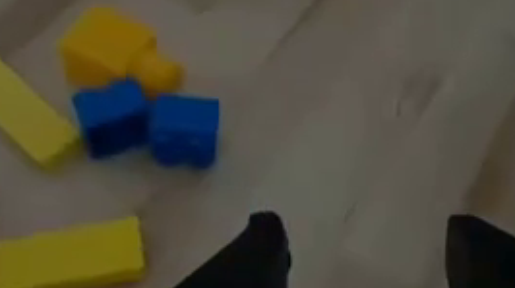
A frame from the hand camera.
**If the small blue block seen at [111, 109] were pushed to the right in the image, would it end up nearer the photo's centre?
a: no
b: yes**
b

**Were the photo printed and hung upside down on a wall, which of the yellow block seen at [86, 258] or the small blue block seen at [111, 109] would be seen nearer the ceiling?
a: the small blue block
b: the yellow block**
b

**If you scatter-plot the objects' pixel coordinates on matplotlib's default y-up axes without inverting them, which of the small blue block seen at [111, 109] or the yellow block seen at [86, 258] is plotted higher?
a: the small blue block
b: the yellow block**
b

